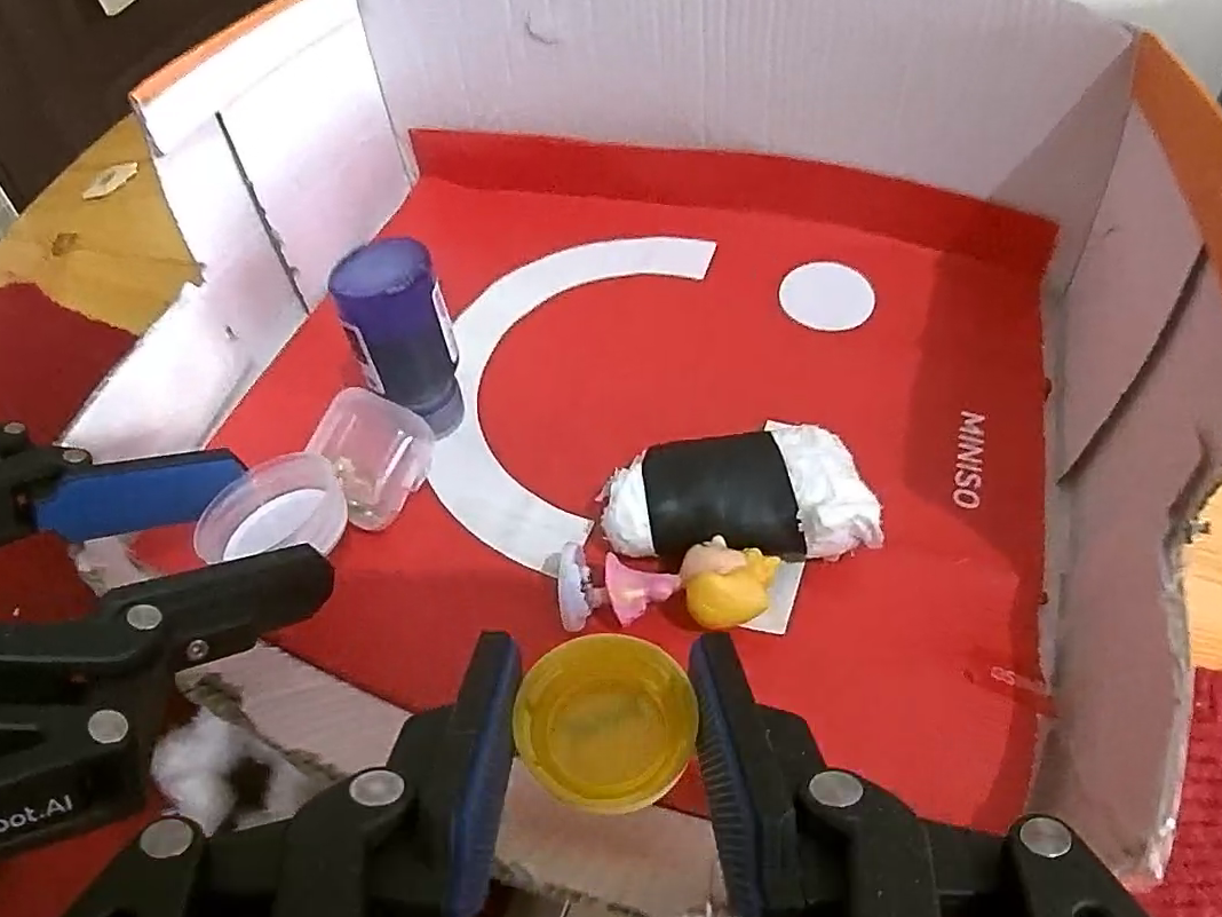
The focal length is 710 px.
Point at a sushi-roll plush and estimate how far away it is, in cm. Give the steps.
Position in the image: (779, 490)
Opposite edges: (605, 491), (871, 491)
Size in the image = 871 − 605 = 266 px
True size ≈ 6.2 cm
Depth = focal length × true size ÷ size in the image = 710 × 6.2 ÷ 266 = 16.5 cm
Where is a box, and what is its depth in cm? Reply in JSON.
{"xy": [913, 97], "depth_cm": 18.4}
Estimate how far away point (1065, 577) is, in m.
0.15
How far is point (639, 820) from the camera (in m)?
0.12
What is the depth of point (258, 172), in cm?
20.4
